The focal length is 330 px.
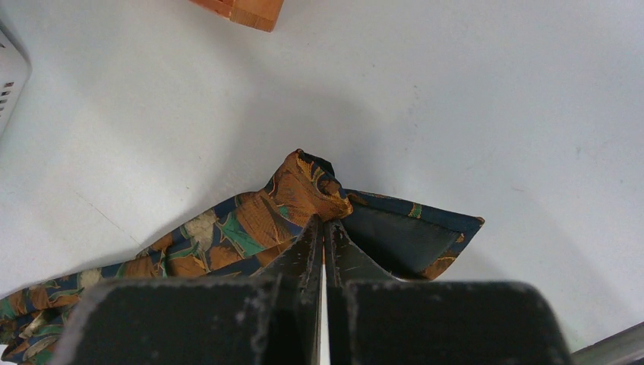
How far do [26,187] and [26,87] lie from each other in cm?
10.7

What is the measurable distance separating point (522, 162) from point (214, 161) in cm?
20.9

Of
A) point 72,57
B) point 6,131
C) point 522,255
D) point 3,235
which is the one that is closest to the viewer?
point 522,255

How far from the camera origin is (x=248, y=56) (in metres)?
0.221

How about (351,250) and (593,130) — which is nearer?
(351,250)

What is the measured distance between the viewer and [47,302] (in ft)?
1.175

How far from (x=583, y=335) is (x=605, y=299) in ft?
0.089

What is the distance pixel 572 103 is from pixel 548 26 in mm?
41

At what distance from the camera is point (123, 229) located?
1.008 feet

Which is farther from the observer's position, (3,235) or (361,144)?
(3,235)

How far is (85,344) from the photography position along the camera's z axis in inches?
1.19

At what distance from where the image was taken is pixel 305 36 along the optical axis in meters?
0.205

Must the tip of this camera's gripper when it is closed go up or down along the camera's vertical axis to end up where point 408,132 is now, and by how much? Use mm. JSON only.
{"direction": "up", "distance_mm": 48}

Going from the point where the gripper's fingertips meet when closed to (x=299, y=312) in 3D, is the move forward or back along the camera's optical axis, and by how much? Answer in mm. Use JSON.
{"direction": "back", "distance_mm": 105}

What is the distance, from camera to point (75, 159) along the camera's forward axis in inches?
12.00

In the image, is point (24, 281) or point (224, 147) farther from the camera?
point (24, 281)

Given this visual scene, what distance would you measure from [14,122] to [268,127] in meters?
0.283

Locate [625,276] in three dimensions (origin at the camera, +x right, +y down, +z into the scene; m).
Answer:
(0.167, 0.052, 0.180)

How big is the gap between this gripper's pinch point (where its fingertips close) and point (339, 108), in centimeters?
8.9

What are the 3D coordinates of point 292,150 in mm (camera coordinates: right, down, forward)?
(-23, -22, 228)

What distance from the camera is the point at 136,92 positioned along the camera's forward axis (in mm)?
261

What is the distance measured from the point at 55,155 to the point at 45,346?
21.4 cm

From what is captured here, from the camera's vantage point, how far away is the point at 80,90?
0.920 ft

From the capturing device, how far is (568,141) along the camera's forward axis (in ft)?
0.567

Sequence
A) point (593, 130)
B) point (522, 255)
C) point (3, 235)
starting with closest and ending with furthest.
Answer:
point (593, 130), point (522, 255), point (3, 235)

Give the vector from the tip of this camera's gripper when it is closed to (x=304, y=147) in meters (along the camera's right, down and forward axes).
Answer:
(-0.013, -0.042, 0.075)

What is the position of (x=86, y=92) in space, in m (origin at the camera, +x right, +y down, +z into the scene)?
(-0.205, -0.078, 0.278)
